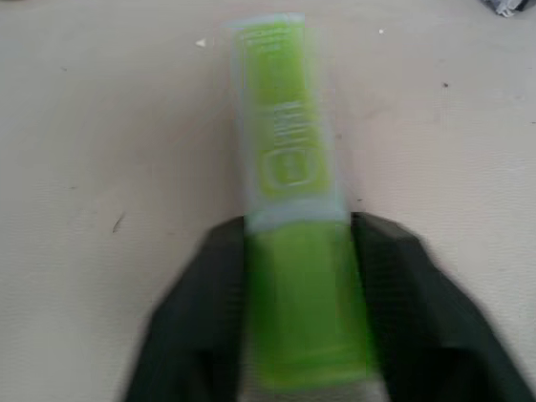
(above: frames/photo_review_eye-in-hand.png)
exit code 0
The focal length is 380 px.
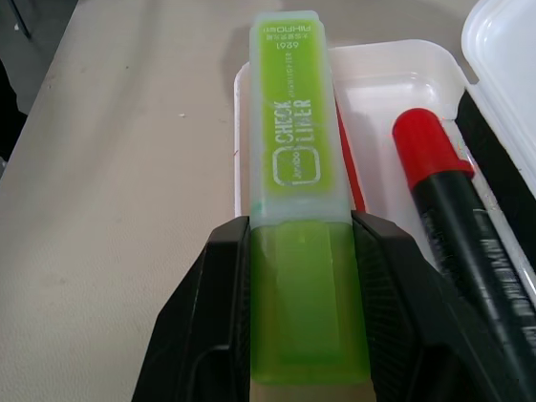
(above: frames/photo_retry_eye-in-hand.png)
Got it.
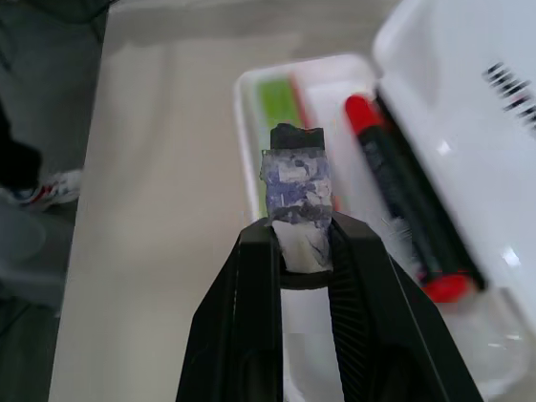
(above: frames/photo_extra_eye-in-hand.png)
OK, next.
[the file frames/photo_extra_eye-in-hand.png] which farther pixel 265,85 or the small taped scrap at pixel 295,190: pixel 265,85
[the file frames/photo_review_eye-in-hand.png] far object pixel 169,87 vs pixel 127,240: pixel 169,87
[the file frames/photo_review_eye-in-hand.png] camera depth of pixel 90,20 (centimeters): 13.9
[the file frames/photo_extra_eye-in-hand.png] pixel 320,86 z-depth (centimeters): 24.2
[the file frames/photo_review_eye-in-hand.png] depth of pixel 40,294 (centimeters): 9.9
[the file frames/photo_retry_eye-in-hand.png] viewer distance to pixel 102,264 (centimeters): 12.5
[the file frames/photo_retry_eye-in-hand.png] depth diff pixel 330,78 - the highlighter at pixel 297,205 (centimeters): 2.4
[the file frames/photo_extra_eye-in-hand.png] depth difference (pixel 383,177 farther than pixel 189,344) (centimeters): 12.2
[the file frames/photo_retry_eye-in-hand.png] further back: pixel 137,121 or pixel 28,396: pixel 137,121
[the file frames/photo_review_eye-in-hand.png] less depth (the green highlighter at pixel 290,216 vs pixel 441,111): green highlighter at pixel 290,216
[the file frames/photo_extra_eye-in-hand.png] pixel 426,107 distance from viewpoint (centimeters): 20.0
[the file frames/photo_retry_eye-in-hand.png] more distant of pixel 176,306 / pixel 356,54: pixel 356,54
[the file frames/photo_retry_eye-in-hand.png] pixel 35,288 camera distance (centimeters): 12.2
